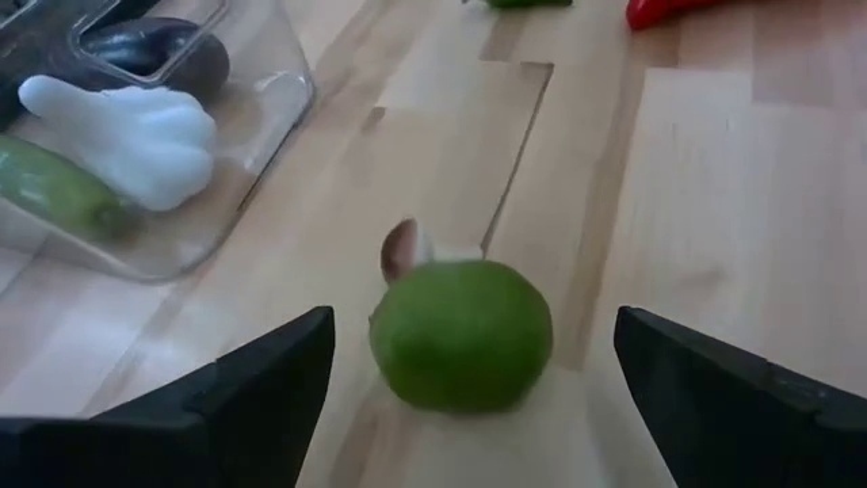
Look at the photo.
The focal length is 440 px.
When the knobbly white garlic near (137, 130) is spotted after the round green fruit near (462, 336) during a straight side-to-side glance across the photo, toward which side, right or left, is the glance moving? left
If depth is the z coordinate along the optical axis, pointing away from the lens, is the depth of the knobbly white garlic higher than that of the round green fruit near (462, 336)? yes
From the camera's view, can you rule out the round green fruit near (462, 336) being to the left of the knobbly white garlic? yes
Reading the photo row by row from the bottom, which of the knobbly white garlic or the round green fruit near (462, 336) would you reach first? the round green fruit
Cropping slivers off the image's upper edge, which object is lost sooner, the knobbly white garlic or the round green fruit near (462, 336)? the knobbly white garlic
